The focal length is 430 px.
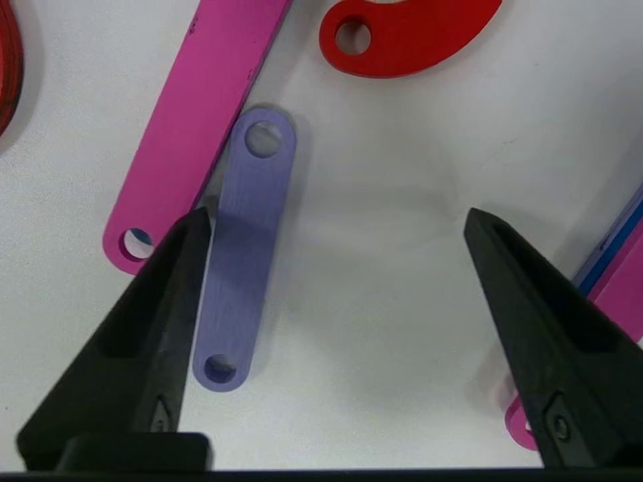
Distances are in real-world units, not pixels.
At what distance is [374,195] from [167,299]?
0.230 ft

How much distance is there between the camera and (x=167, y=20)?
4.58 inches

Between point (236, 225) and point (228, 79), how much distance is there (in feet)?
0.132

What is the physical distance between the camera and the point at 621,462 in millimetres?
65

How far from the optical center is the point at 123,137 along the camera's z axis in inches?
4.84

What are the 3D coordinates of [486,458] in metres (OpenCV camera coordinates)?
(0.058, 0.077, 0.154)

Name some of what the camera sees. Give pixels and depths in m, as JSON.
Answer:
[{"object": "short purple bar", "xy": [245, 248], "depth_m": 0.127}, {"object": "pink bar", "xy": [196, 120], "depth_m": 0.111}]

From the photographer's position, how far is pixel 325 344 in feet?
0.463

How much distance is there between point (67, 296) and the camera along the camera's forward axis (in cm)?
13.3

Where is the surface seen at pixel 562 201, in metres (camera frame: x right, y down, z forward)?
(0.074, -0.012, 0.134)

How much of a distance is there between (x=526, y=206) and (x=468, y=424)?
76 mm

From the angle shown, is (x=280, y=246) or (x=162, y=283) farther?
(x=280, y=246)

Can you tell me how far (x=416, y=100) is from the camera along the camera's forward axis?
0.125 meters

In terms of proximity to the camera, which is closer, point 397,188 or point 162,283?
point 162,283

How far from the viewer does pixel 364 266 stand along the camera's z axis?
136 millimetres

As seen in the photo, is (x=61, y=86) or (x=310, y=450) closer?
(x=61, y=86)

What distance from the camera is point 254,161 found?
4.74 inches

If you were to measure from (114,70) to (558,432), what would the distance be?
0.136 m
